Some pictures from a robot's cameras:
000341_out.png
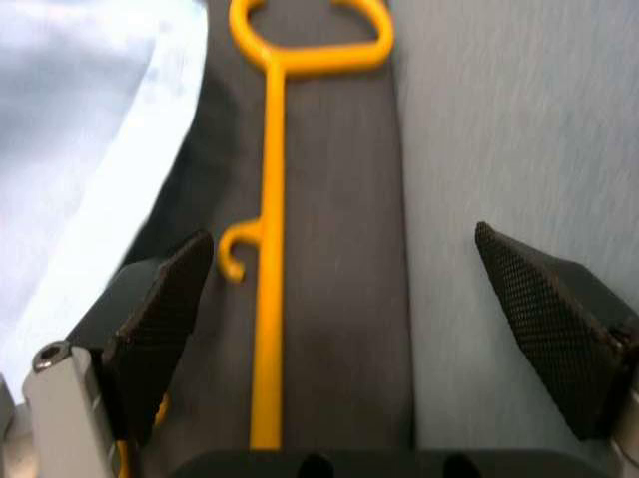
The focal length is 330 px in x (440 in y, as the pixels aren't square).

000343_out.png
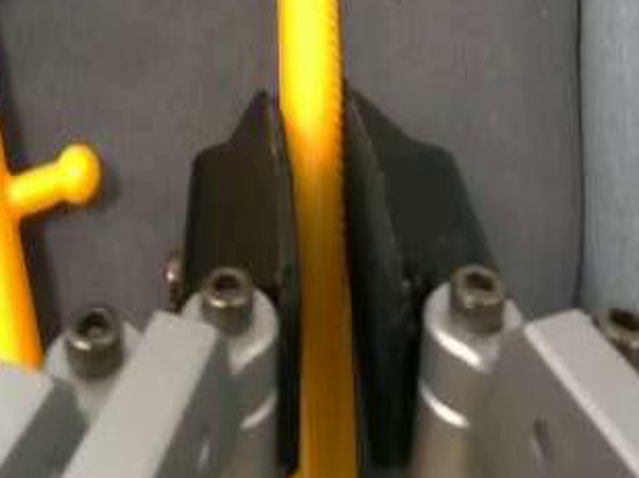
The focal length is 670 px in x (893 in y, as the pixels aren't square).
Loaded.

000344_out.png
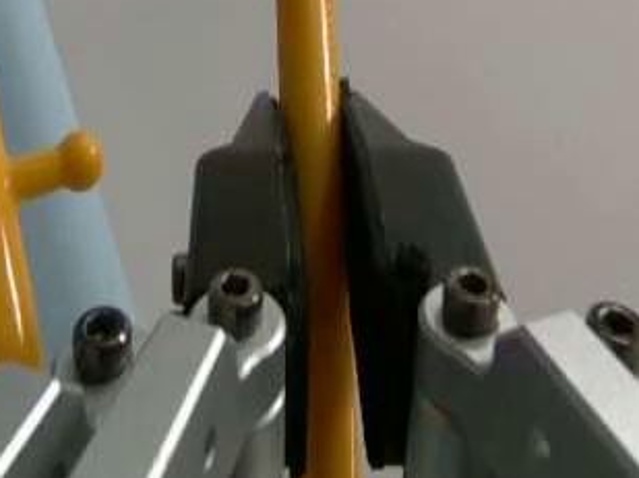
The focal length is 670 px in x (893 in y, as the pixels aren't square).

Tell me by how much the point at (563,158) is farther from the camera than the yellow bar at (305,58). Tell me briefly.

Roughly 63.8 centimeters.

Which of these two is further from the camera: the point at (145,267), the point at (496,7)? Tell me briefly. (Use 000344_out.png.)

It would be the point at (496,7).

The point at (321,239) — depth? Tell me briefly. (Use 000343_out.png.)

About 12.9 centimeters from the camera.

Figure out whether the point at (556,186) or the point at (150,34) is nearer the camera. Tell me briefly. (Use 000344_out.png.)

That's the point at (150,34).

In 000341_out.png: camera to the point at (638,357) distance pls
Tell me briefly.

It's roughly 6.9 centimeters from the lens.

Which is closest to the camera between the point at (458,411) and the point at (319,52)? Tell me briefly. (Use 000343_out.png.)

The closer one is the point at (458,411).

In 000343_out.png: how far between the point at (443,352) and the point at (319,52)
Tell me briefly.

approx 6.6 centimeters

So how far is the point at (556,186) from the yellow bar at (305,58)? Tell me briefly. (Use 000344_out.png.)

Roughly 68.4 centimeters.

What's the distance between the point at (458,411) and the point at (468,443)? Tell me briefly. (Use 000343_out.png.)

The distance is about 0.4 centimeters.

